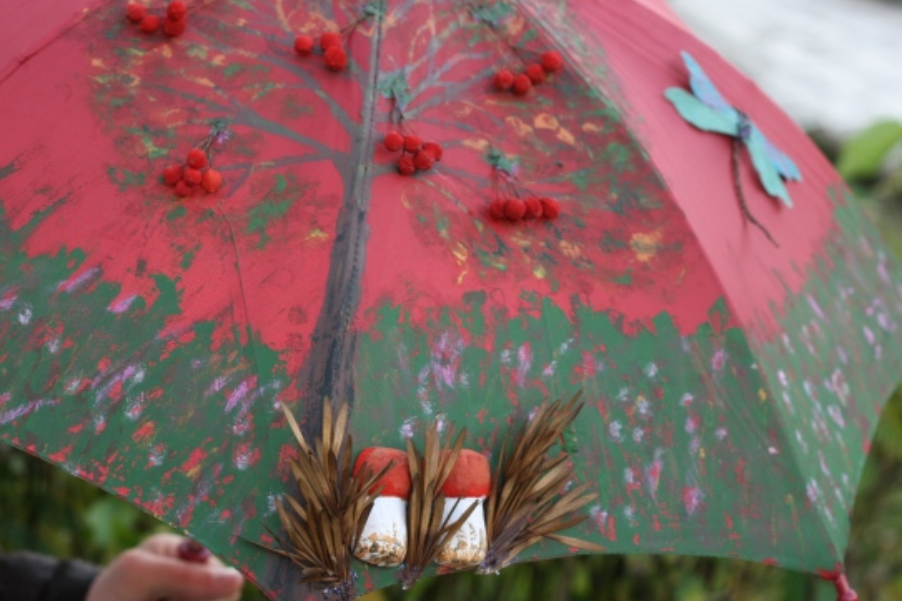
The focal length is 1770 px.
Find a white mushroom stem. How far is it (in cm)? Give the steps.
Location: (465, 535)
Edge pixels: (461, 566), (468, 498)
Size in pixels = √((468 − 461)² + (566 − 498)²) = 68 px
Real size ≈ 4.5 cm
Distance from the camera = focal length × real size ÷ size in pixels = 1770 × 4.5 ÷ 68 = 117.1 cm
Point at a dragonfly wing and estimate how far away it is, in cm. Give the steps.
Location: (766, 165)
Edge pixels: (749, 130), (788, 205)
Size in pixels = √((788 − 749)² + (205 − 130)²) = 85 px
Real size ≈ 6.9 cm
Distance from the camera = focal length × real size ÷ size in pixels = 1770 × 6.9 ÷ 85 = 143.7 cm
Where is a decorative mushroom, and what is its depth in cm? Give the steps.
Location: (385, 508)
Edge pixels: (383, 566), (388, 448)
Size in pixels = √((388 − 383)² + (566 − 448)²) = 118 px
Real size ≈ 7.6 cm
Distance from the camera = focal length × real size ÷ size in pixels = 1770 × 7.6 ÷ 118 = 114.0 cm
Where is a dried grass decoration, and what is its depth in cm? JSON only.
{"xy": [325, 508], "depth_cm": 112.5}
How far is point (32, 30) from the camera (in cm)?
127.5
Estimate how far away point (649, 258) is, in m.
1.320
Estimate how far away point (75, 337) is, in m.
1.176
